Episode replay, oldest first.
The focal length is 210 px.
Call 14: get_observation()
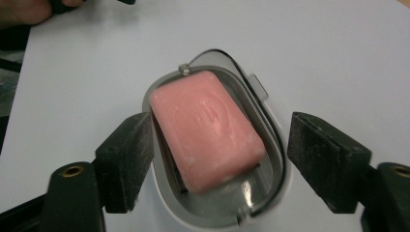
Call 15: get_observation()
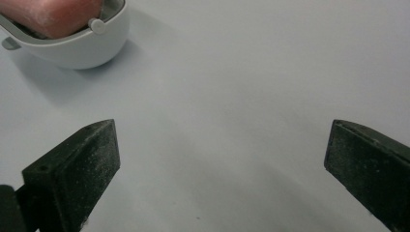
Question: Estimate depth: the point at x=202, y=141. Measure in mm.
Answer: 140

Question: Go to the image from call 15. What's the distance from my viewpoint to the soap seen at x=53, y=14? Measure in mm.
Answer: 144

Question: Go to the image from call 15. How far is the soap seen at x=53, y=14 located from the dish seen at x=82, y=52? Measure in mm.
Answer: 29

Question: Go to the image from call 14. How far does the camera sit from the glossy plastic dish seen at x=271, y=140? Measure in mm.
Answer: 136

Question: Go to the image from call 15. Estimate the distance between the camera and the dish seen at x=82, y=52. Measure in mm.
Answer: 153

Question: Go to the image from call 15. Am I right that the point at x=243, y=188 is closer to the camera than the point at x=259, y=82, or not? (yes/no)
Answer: Yes

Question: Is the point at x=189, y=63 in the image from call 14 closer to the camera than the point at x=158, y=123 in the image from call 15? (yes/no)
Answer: No

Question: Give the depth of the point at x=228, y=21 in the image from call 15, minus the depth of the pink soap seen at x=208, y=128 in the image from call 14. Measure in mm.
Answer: 83

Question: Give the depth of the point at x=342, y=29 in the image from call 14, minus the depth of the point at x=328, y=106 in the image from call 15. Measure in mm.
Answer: 114

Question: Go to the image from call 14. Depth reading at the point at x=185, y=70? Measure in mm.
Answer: 179

